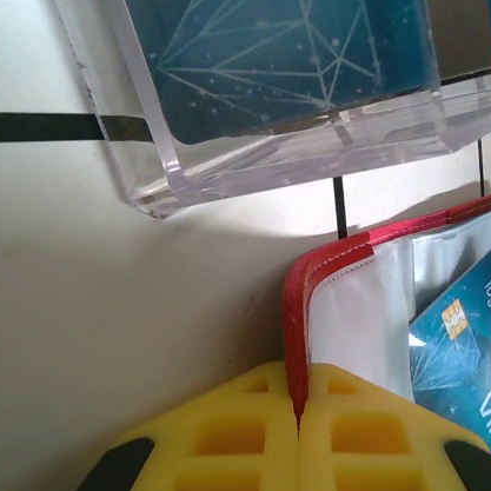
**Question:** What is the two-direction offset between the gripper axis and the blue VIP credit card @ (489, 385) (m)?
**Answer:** Right: 0.063 m, then down: 0.044 m.

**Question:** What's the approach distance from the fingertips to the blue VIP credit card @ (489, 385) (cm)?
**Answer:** 4.3 cm.

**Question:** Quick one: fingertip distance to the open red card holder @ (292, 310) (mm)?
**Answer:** 17 mm.

